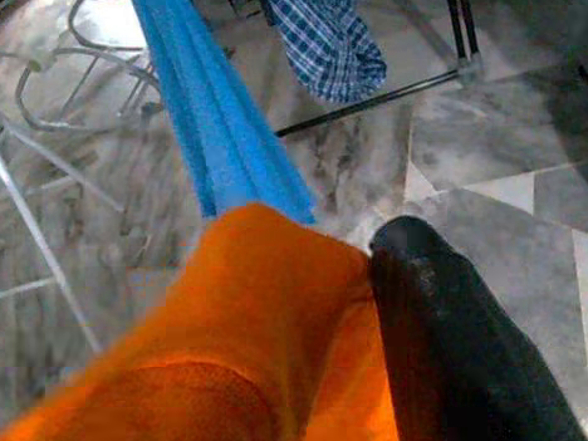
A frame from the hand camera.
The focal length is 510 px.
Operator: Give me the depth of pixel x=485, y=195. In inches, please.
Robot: 38.7
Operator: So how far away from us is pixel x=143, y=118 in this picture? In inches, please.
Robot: 58.9
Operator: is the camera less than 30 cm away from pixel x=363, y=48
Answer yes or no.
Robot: No
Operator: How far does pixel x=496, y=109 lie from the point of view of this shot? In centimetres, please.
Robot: 109.5
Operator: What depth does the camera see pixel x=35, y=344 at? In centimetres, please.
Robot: 111.5
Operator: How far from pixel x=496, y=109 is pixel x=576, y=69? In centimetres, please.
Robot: 18.6
